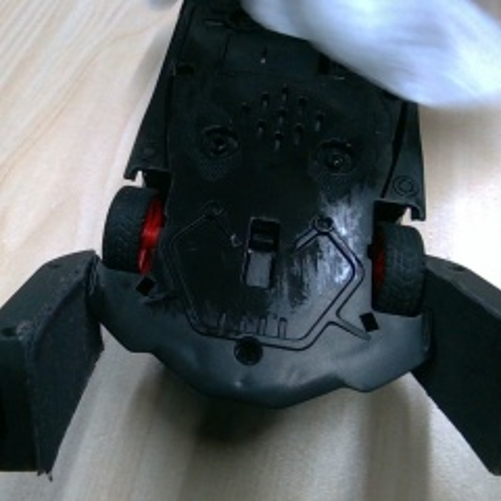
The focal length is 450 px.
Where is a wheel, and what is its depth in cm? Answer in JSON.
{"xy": [132, 224], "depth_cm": 8.4}
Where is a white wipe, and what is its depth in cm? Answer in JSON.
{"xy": [428, 46], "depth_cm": 9.1}
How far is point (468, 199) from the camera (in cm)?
13.0
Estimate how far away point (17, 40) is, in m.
0.197
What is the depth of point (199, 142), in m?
0.091
